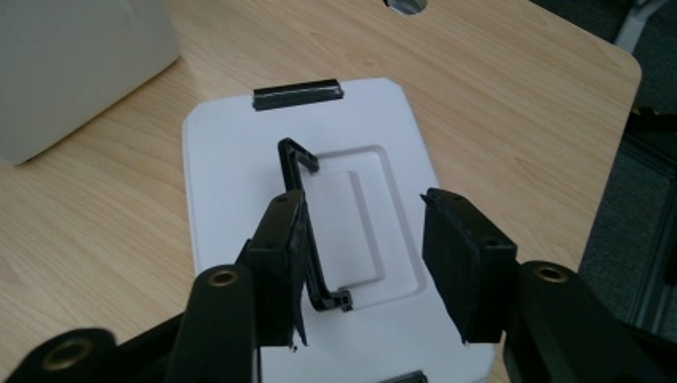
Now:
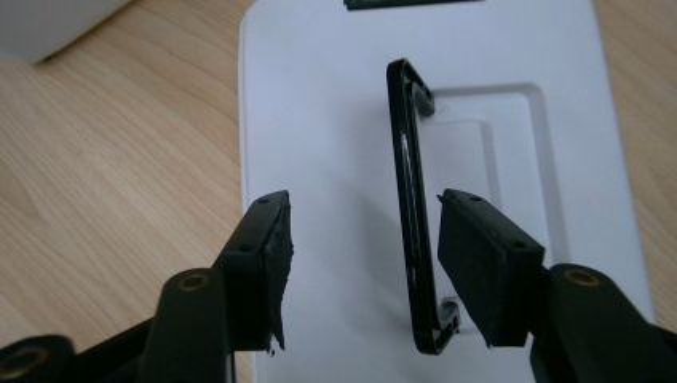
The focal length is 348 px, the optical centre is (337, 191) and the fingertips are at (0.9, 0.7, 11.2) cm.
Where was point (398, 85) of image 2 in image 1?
[287, 152]
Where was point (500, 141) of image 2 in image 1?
[368, 182]
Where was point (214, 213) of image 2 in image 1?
[170, 258]
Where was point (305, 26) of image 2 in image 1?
[229, 122]
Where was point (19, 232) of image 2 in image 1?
[1, 296]
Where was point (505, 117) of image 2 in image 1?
[365, 167]
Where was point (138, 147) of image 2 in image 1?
[105, 217]
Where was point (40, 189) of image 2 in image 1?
[20, 259]
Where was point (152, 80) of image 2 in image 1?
[115, 168]
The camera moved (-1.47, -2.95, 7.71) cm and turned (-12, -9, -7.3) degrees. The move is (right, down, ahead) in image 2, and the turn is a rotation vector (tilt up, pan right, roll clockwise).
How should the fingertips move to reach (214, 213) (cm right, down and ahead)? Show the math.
Match in image 1: (170, 258)
Lens distortion: small
Without the rotation = (170, 258) rotated by (12, 9, 7.3) degrees = (232, 166)
Shift in y = 166 - 213 = -47 px
Pixels from centre = 166 - 191 = -25 px
Depth = (focal length * move down - pixels from centre * move ahead) / shift = (348 * (-2.95) - (-25) * 7.71) / (-47) = (-1026.6 - (-192.75)) / (-47) = -833.85 / (-47) = 17.7 cm
Right of the camera = (x - centre x) * depth / focal length = (214 - 337) * 17.7 / 348 = -6.3 cm
Down from the camera = (y - centre y) * depth / focal length = (213 - 191) * 17.7 / 348 = 1.1 cm
From the fingertips = (right, down, depth) - fingertips = (-6.3, 1.1, 17.7) - (0.9, 0.7, 11.2) = (-7.2, 0.4, 6.5) cm
Between the fingers? no
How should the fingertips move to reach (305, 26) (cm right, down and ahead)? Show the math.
Match in image 1: (229, 122)
Lens distortion: small
Without the rotation = (229, 122) rotated by (12, 9, 7.3) degrees = (296, 35)
Shift in x = 296 - 305 = -9 px, too small to triangulate
Depth ≈ 17.4 cm
Right of the camera = (x - centre x) * depth / focal length = (305 - 337) * 17.4 / 348 = -1.6 cm
Down from the camera = (y - centre y) * depth / focal length = (26 - 191) * 17.4 / 348 = -8.2 cm
From the fingertips = (right, down, depth) - fingertips = (-1.6, -8.2, 17.4) - (0.9, 0.7, 11.2) = (-2.5, -8.9, 6.2) cm
Between the fingers? no
